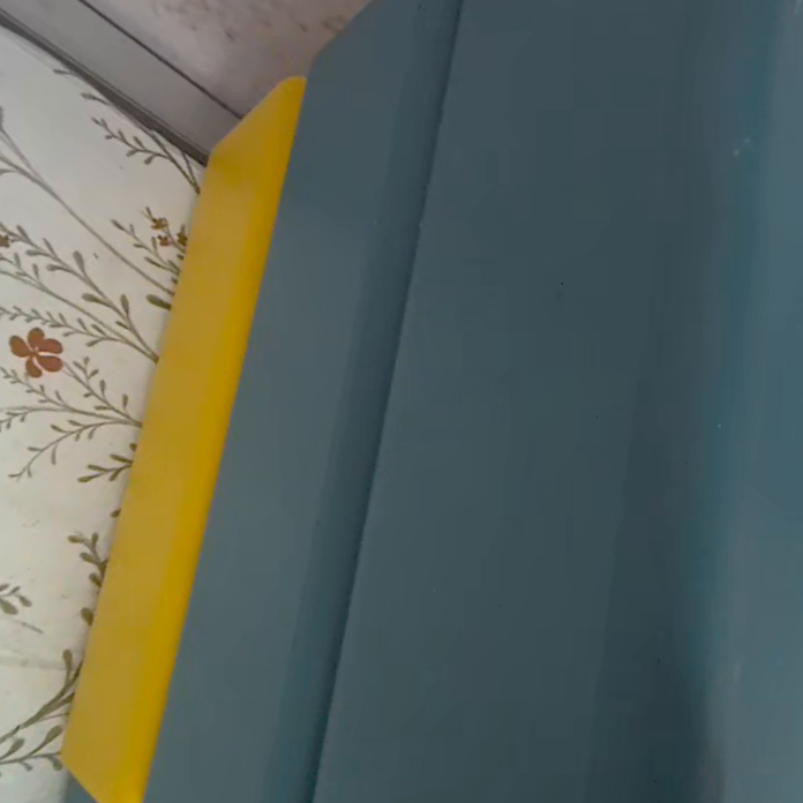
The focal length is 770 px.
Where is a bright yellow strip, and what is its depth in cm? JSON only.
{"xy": [110, 750], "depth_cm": 20.5}
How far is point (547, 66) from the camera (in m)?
0.138
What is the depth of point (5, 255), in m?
0.241
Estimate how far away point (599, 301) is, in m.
0.113
